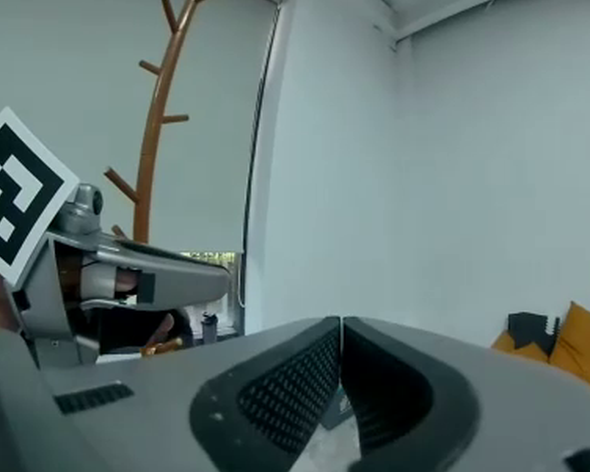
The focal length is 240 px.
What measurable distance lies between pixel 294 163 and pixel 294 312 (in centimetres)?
80.1

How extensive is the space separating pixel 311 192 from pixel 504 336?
1418 mm

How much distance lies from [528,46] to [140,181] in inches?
79.76

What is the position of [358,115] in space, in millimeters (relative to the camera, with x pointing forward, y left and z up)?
(1382, -404, 790)

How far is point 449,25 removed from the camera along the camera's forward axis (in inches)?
44.78

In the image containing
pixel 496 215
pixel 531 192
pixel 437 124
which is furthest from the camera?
pixel 437 124

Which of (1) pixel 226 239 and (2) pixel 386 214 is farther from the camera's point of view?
(2) pixel 386 214

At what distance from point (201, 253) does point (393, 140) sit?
150.3 cm

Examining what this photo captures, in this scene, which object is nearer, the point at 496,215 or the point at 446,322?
the point at 496,215

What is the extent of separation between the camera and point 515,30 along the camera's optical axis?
2.490ft

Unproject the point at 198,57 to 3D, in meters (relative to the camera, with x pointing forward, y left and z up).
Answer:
(1.079, 0.579, 0.967)

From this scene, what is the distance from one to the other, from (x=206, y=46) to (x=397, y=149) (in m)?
1.486

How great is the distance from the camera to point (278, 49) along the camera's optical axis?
116.0 centimetres

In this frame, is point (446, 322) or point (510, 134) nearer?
point (510, 134)

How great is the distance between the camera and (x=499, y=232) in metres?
1.088

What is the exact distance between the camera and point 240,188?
4.344 feet

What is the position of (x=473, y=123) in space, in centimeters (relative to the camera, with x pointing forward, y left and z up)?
(114.8, -113.9, 71.0)

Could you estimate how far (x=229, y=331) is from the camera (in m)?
1.508

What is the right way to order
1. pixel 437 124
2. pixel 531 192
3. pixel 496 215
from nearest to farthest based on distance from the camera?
pixel 531 192 < pixel 496 215 < pixel 437 124

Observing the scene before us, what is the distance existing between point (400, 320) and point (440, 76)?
1.906 m

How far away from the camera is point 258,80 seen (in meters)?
1.268

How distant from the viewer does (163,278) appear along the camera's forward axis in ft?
0.657

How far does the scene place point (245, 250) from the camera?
1.381m
